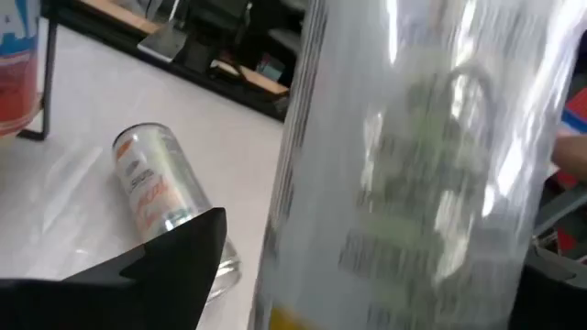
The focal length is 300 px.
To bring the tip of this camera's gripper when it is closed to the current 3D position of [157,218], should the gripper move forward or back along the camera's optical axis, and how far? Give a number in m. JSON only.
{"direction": "forward", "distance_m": 0.100}

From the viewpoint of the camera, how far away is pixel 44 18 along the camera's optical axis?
38.6 centimetres

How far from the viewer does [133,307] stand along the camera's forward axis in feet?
0.19

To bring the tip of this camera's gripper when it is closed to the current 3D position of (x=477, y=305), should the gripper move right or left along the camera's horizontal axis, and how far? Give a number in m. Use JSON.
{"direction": "right", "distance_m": 0.026}

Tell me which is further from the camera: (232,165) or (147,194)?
(232,165)

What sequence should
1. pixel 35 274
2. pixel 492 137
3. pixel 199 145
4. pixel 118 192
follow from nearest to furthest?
1. pixel 492 137
2. pixel 35 274
3. pixel 118 192
4. pixel 199 145

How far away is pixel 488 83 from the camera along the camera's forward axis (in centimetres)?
5.3

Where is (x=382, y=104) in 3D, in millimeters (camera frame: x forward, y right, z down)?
(55, 16, -12)

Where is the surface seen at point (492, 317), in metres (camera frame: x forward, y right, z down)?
(0.061, 0.041, 0.031)

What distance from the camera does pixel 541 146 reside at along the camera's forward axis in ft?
0.19

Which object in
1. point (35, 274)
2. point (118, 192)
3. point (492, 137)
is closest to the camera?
point (492, 137)

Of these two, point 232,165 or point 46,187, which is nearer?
point 46,187

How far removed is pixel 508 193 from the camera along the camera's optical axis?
0.06 m

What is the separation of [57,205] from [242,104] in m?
0.32

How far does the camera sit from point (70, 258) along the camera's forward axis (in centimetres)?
20.8

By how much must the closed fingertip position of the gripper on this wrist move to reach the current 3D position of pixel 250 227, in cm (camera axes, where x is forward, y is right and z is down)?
(21.0, -5.9, 4.5)

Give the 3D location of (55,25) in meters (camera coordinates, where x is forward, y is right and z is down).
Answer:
(0.213, -0.174, -0.103)

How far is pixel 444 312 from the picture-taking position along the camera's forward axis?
0.06 m

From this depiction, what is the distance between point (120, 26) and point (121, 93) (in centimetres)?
16.8

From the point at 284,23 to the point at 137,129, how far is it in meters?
0.63

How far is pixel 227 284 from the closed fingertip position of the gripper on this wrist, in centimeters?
13.9

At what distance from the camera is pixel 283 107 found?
1.712ft

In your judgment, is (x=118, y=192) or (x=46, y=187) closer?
(x=46, y=187)

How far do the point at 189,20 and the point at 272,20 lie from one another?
1.169 feet

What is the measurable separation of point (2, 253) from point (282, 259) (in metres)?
0.23

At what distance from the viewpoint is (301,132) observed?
63 mm

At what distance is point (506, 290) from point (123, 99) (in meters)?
0.41
